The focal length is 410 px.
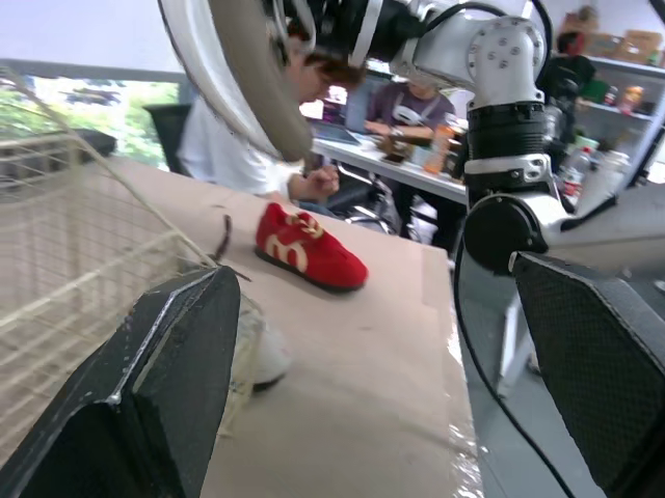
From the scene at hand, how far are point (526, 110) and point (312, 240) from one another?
28.7 cm

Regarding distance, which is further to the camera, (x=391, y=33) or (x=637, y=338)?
(x=391, y=33)

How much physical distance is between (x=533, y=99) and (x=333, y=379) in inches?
10.75

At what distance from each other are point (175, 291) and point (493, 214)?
0.892 ft

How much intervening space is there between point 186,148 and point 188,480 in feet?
3.53

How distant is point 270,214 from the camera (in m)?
0.53

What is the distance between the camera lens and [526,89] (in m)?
0.28

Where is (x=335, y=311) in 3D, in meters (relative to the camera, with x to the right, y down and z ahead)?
(0.000, 0.074, 0.459)

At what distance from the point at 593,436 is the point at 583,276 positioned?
0.091 feet

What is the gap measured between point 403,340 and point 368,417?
12.5 centimetres

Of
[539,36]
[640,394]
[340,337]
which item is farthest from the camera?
[340,337]

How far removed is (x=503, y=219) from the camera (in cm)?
29.7

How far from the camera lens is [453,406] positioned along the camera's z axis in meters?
0.37

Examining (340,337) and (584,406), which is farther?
(340,337)

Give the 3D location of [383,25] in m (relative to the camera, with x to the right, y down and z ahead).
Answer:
(0.036, -0.161, 0.295)

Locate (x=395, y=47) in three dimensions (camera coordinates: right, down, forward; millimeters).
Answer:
(46, -152, 310)

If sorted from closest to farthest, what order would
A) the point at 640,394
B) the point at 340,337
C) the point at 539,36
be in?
1. the point at 640,394
2. the point at 539,36
3. the point at 340,337

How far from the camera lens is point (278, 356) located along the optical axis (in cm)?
36.3

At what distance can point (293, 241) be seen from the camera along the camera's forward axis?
19.92 inches

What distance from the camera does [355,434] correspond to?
31.1cm

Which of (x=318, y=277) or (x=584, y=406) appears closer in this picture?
(x=584, y=406)

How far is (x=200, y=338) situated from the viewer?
0.07m

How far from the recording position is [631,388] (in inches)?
2.40
